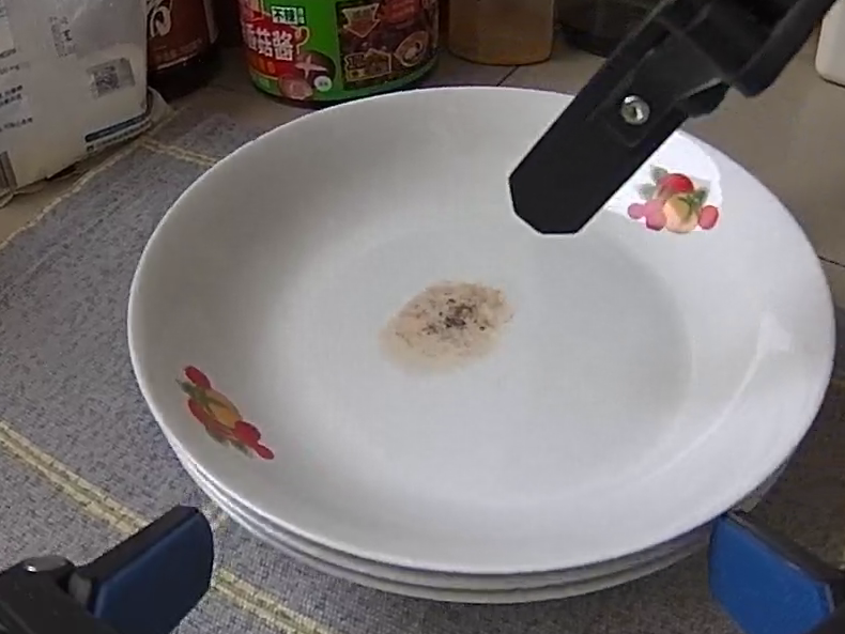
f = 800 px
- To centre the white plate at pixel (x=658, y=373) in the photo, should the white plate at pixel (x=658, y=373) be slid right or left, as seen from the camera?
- Left.
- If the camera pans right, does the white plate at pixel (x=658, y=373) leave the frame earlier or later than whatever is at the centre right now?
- Later.
